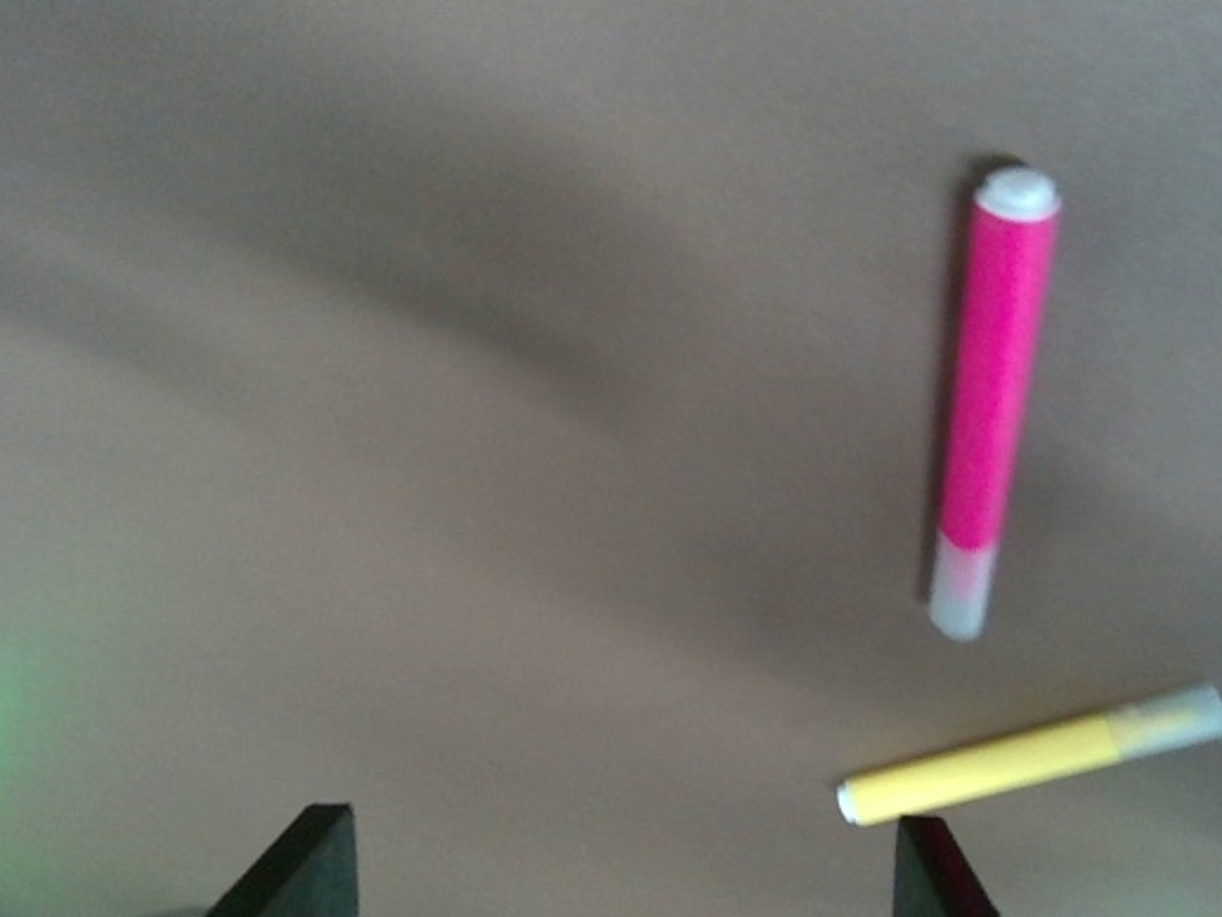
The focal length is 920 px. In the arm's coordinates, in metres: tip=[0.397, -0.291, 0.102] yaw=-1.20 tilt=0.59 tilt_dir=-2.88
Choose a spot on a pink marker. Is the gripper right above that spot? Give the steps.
Pink marker: at (1015, 223)
Spot straight below the gripper: (668, 493)
Offset right in the picture ≈ 0.075 m
Offset up in the picture ≈ 0.082 m
Picture right, in the arm's axes = (cos(yaw), sin(yaw)) = (cos(-1.20), sin(-1.20)) = (0.362, -0.932)
Picture up, in the arm's axes = (-sin(yaw), cos(yaw)) = (0.932, 0.362)
Move = offset right · picture right + offset up · picture up = 0.075 · (0.362, -0.932) + 0.082 · (0.932, 0.362) = (0.104, -0.040) m
Goal = tip + move = (0.397, -0.291) + (0.104, -0.040) = (0.501, -0.331) m
Length of the move = √(0.104² + (-0.040)²) = 0.111 m
Lined up (within 0.02 m)? 0.111 ≥ 0.02, so no
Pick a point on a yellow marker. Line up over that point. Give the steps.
Yellow marker: at (1178, 719)
Spot straight below the gripper: (668, 493)
Offset right in the picture ≈ 0.161 m
Offset up in the picture ≈ -0.084 m
Picture right, in the arm's axes = (cos(yaw), sin(yaw)) = (cos(-1.20), sin(-1.20)) = (0.362, -0.932)
Picture up, in the arm's axes = (-sin(yaw), cos(yaw)) = (0.932, 0.362)
Move = offset right · picture right + offset up · picture up = 0.161 · (0.362, -0.932) + (-0.084) · (0.932, 0.362) = (-0.020, -0.180) m
Goal = tip + move = (0.397, -0.291) + (-0.020, -0.180) = (0.377, -0.471) m
Length of the move = √((-0.020)² + (-0.180)²) = 0.181 m
Lined up already (within 0.02 m)? 0.181 ≥ 0.02, so no
